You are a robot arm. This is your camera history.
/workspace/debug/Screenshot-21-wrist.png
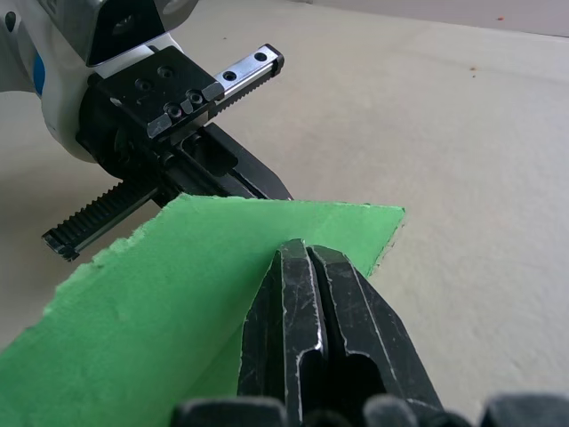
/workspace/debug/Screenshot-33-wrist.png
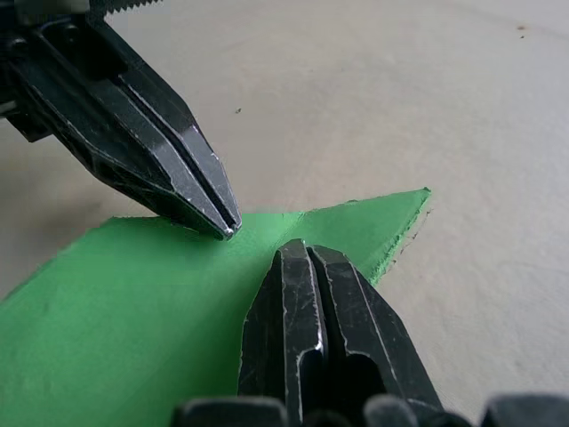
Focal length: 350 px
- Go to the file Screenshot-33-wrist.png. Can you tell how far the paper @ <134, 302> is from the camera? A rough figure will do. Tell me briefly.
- Its depth is about 10cm.
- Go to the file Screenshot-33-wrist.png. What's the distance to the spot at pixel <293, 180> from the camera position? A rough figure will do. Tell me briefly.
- 13cm from the camera.
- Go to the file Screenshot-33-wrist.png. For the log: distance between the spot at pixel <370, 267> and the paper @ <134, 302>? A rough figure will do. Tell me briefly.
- 7cm
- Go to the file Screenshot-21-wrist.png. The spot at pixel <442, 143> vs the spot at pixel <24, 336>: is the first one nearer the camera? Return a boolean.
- false
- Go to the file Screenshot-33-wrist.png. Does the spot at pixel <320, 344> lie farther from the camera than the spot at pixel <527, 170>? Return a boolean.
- false
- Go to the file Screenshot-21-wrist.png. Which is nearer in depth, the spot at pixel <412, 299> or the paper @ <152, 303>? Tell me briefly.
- Pretty sure it's the paper @ <152, 303>.
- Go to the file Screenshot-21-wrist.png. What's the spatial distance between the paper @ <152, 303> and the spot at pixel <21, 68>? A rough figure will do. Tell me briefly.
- It comes to 15cm.
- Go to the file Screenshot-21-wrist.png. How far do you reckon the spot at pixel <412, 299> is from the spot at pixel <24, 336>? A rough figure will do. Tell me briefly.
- Just about 12cm.
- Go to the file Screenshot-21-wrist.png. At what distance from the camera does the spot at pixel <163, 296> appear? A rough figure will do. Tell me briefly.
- About 10cm.
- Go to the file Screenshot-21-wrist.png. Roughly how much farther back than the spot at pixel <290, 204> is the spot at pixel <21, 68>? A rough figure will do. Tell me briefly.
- Estimated 5cm.
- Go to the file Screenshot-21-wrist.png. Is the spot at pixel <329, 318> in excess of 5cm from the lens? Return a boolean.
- true
